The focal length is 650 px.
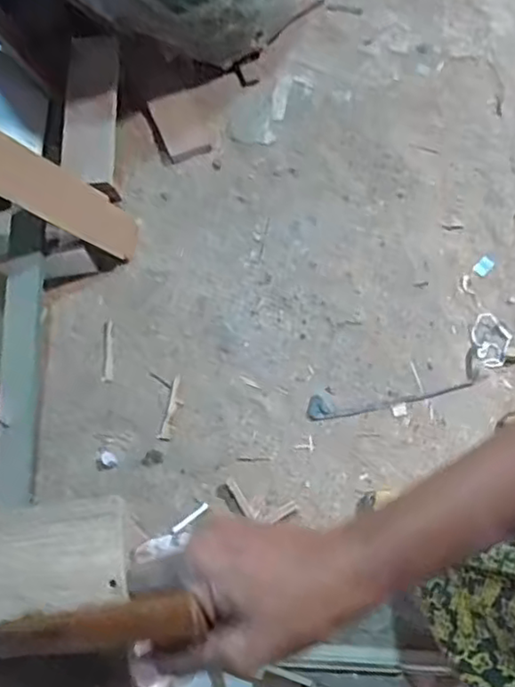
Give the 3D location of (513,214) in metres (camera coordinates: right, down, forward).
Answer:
(0.530, -0.260, 1.295)

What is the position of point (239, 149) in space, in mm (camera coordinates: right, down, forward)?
(-25, -402, 1438)

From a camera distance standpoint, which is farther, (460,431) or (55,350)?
(55,350)

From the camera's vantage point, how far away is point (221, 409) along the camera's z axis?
1244 millimetres

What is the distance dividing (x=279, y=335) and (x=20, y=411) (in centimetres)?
48.9

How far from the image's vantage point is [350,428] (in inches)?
46.77

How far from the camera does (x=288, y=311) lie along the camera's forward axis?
129.0 centimetres

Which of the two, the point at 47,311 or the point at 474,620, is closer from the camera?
the point at 474,620

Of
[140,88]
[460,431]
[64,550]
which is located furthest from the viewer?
[140,88]

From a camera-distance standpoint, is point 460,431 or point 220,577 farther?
point 460,431

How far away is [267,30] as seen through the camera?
57.47 inches

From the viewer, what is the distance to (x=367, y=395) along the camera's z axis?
120.7cm

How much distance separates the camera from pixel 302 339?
1264 mm

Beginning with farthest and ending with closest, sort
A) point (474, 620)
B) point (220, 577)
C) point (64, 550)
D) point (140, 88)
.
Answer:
point (140, 88)
point (474, 620)
point (64, 550)
point (220, 577)

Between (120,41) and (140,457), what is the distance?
91.9cm

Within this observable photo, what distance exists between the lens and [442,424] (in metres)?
1.172

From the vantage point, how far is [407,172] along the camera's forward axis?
4.505 ft

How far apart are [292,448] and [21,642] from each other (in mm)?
887

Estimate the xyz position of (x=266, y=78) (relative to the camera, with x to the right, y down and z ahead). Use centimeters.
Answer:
(3.4, -58.1, 151.7)

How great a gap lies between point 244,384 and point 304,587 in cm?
97.9

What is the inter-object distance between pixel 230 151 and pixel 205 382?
19.98 inches

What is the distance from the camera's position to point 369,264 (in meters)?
1.306

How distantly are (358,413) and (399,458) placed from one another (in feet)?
0.380
